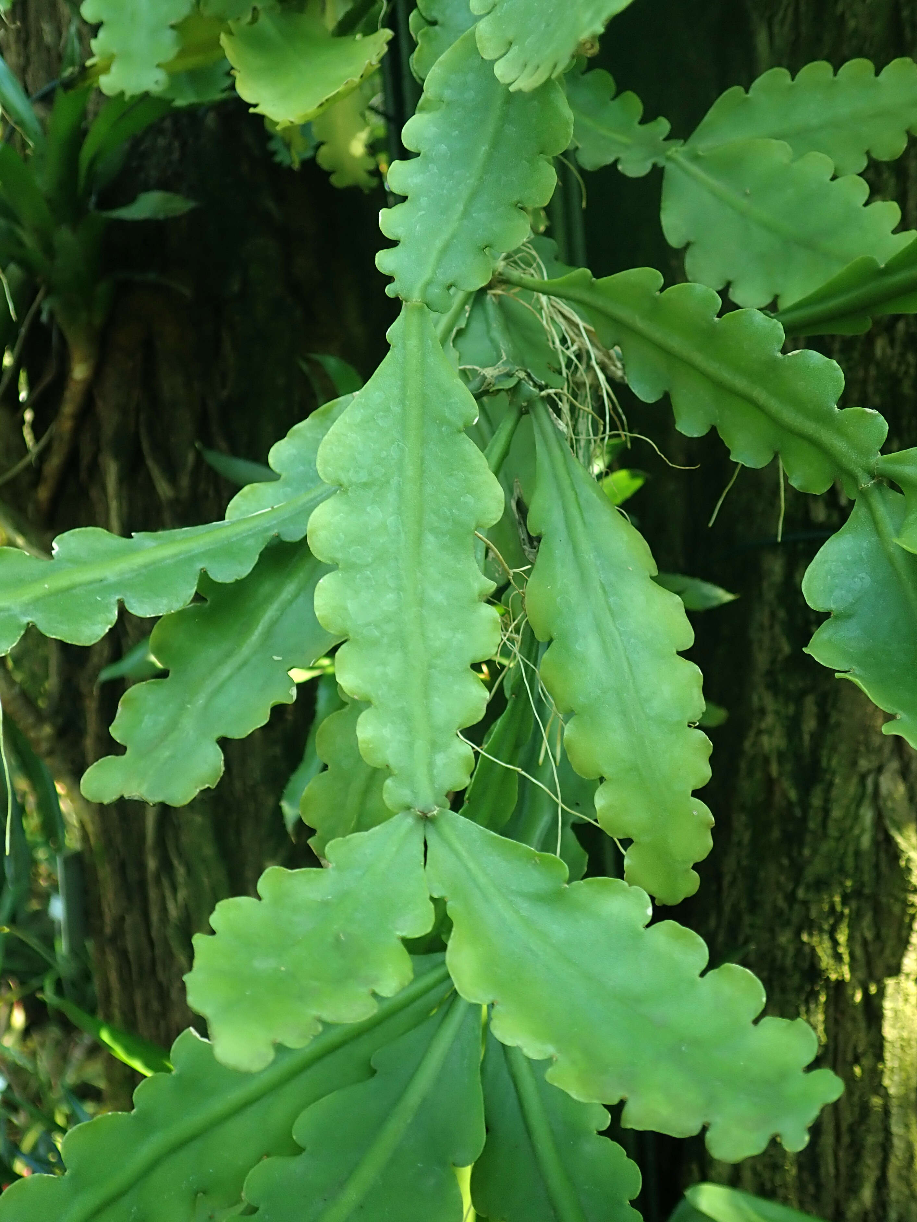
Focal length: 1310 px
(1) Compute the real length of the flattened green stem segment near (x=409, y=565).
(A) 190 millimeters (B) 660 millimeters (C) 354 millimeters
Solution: A
